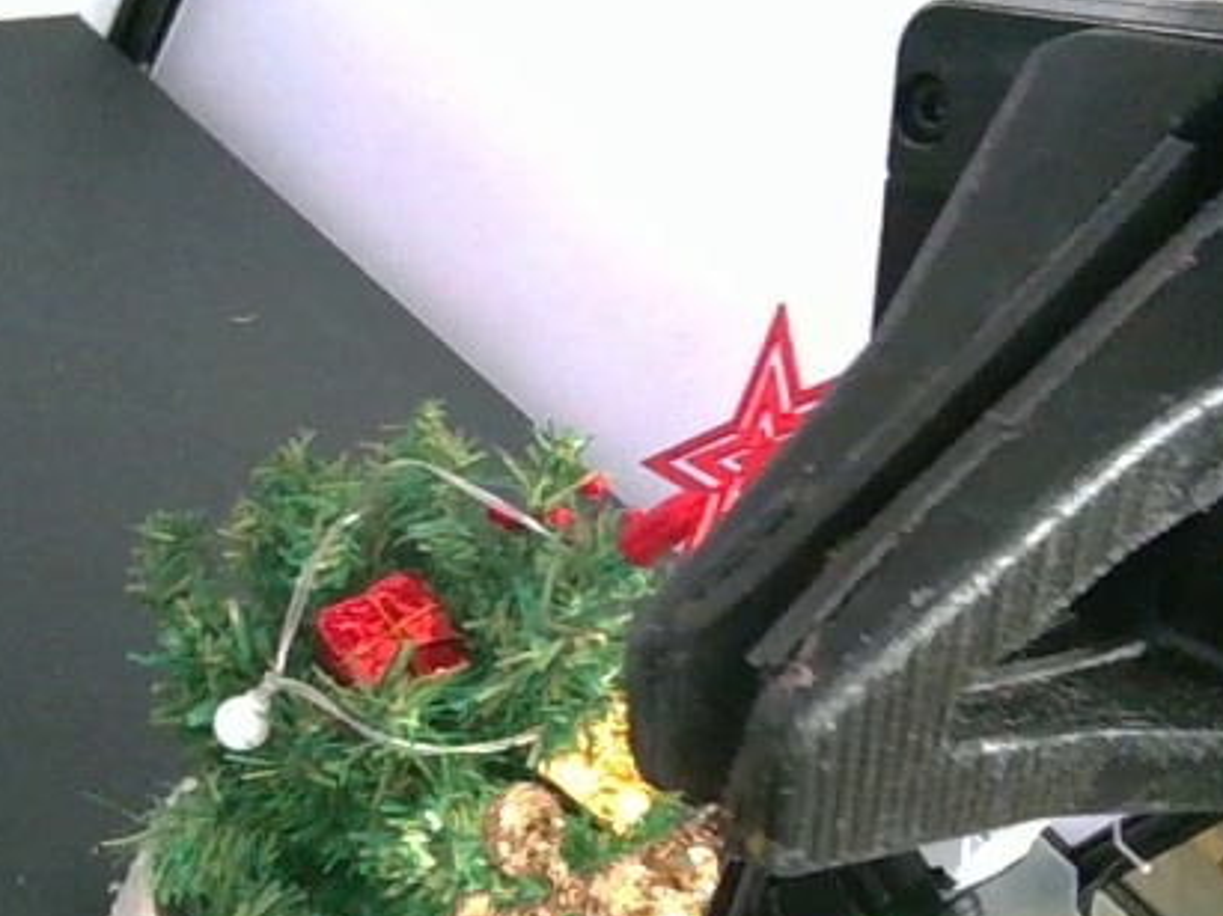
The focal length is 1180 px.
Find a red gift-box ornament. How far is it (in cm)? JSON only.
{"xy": [364, 631], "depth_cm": 33.5}
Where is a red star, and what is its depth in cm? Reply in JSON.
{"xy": [712, 462], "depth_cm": 30.5}
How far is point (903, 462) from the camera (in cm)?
8.4
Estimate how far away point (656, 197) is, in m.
0.849
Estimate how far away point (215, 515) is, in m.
0.640
